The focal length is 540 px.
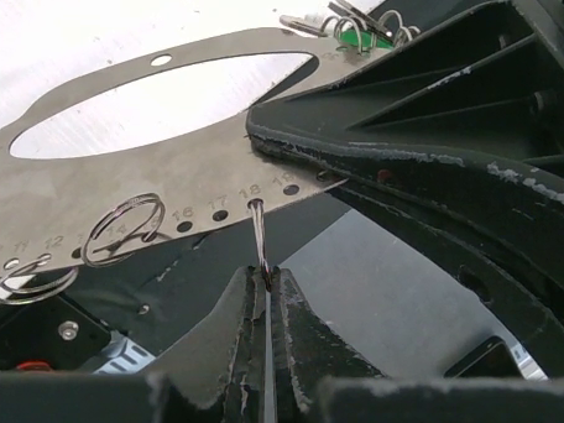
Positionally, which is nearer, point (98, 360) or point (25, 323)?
point (25, 323)

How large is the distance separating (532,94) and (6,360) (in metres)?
0.386

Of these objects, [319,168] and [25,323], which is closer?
[319,168]

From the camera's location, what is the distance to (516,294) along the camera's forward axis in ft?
0.351

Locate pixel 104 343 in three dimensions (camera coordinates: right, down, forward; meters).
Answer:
(-0.137, 0.101, 0.411)

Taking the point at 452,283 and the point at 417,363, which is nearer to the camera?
the point at 452,283

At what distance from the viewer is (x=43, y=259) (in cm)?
14.1

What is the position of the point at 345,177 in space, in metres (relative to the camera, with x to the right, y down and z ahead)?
(0.016, -0.009, 0.137)

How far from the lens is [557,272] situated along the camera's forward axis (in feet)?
0.299

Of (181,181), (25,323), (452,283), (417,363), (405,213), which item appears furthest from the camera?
(417,363)

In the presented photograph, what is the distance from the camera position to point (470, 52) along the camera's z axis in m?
0.148

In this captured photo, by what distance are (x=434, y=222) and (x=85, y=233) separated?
3.51 inches

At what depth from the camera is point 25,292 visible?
1.186 ft

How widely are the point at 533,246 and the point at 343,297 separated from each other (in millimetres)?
404

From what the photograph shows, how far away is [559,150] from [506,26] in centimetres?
4.5

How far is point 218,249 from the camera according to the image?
0.409m

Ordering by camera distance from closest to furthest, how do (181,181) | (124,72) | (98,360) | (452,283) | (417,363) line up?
(181,181) < (124,72) < (98,360) < (452,283) < (417,363)

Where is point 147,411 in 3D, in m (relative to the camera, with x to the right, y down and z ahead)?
(-0.008, 0.012, 0.032)

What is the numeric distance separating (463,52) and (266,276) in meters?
0.082

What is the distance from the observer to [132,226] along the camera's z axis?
0.139 metres

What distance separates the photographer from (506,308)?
0.367ft

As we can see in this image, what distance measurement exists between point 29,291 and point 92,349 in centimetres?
7.4

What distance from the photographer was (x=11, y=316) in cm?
37.1
